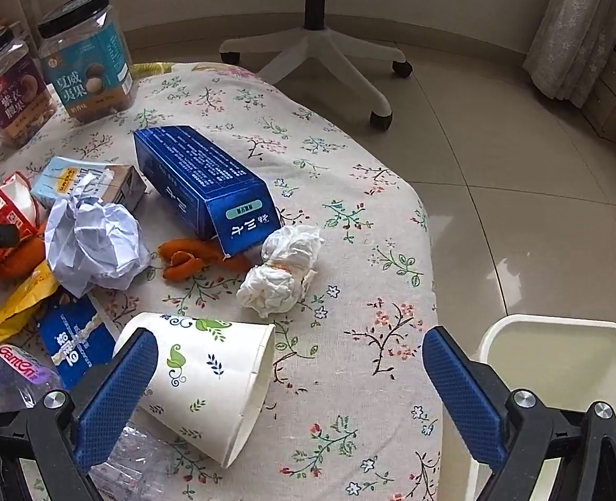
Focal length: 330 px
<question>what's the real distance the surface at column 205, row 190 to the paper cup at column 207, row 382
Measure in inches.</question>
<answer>4.7 inches</answer>
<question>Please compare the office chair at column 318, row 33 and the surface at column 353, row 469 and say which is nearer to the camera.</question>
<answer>The surface at column 353, row 469</answer>
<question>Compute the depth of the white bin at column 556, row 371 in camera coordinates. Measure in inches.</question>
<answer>10.0 inches</answer>
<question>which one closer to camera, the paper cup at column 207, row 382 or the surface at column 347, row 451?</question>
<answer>The paper cup at column 207, row 382</answer>
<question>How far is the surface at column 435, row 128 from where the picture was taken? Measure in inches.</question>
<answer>29.8 inches</answer>
